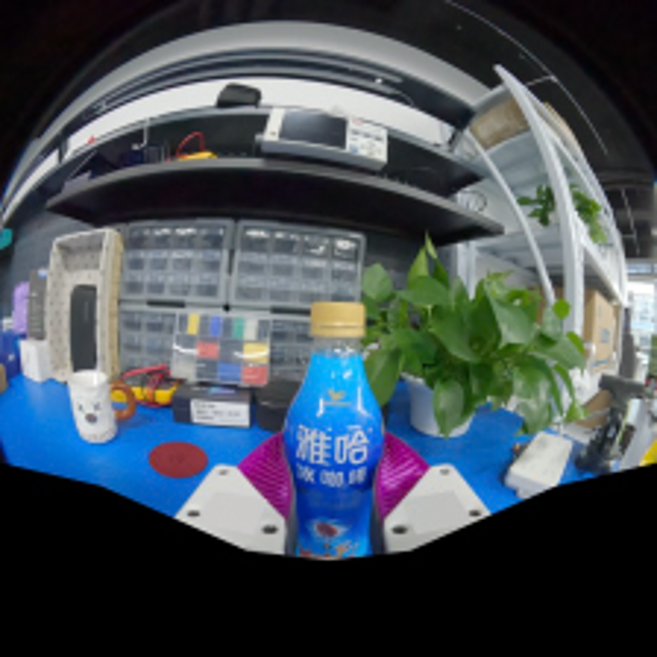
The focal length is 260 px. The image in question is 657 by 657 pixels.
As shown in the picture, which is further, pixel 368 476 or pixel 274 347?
pixel 274 347

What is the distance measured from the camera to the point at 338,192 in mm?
451

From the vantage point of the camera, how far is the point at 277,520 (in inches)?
2.47

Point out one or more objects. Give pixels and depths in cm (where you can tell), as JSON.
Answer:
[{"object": "blue tabletop", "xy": [148, 441], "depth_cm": 28.0}, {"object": "blue plastic bottle", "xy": [335, 441], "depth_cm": 9.9}, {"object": "green potted plant", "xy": [470, 338]}, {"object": "red disc", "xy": [183, 459], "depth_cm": 27.2}]

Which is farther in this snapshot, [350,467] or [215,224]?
[215,224]

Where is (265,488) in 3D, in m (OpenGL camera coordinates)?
(-0.025, -0.061, -0.081)

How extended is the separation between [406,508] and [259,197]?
574mm

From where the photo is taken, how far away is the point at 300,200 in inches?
20.06

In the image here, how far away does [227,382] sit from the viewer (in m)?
0.444

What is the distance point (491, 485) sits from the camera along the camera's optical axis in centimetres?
24.6

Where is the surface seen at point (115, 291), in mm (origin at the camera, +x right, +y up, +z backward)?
(-468, 77, -404)

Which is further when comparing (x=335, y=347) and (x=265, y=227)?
(x=265, y=227)

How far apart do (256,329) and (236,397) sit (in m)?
0.132

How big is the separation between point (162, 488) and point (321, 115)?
58.6cm

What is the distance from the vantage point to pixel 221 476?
0.082m

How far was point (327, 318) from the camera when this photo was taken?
0.364ft

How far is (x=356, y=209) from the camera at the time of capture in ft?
1.767

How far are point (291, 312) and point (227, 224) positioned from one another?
0.233 m
